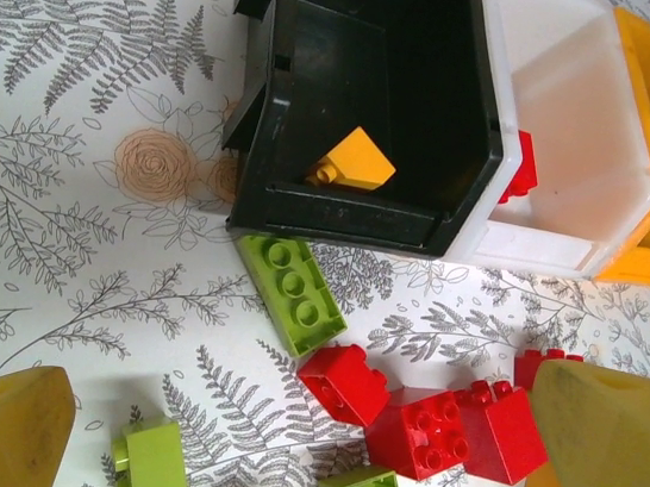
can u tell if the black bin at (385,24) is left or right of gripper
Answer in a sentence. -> In the photo, the black bin at (385,24) is found to the right of the gripper.
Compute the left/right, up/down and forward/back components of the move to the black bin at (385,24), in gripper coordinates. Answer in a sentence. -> It's 2.4 inches to the right, 2.0 inches up and 10.8 inches forward.
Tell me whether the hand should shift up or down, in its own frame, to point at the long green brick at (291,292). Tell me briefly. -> It's down.
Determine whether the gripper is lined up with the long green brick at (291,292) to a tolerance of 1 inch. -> No.
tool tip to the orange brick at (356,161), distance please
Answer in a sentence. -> The orange brick at (356,161) lies roughly 6.4 inches from the fingertips.
